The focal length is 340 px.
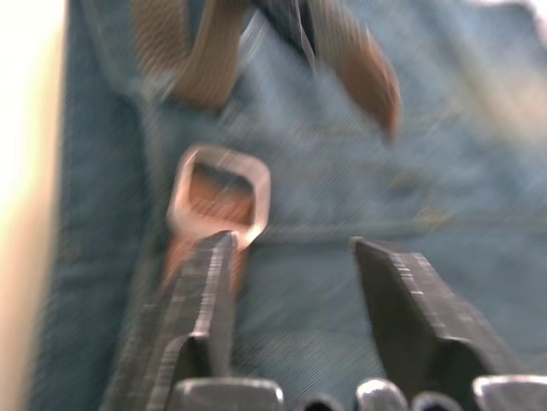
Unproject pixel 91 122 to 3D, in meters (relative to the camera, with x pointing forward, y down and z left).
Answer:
(0.166, -0.041, 0.092)

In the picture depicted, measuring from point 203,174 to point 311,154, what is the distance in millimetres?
68

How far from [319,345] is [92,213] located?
4.81 inches

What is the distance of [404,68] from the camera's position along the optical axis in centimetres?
26.2

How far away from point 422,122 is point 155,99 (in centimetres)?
18.4

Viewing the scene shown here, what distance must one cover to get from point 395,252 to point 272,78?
16.4 cm

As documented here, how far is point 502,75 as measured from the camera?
0.983 feet

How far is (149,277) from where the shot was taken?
14.9 centimetres

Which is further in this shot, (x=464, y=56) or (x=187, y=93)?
(x=464, y=56)

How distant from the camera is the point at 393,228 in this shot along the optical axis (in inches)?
7.85

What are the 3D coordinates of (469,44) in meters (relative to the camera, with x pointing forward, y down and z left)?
(0.302, -0.147, -0.179)

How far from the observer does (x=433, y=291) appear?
0.067 m

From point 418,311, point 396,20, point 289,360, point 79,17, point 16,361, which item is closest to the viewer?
point 418,311

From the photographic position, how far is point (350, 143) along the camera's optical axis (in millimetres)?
215

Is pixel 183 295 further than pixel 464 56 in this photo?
No

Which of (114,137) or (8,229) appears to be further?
(114,137)

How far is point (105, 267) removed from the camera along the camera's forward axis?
144 mm

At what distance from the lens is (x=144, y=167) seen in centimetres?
16.5

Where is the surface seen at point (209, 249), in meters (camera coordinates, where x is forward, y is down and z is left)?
(0.078, 0.010, 0.015)

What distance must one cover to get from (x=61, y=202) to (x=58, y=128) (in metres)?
0.039

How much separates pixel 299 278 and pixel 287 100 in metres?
0.111

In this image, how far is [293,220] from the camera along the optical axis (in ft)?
0.588

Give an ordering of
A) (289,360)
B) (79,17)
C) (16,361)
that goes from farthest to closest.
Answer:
(79,17), (289,360), (16,361)
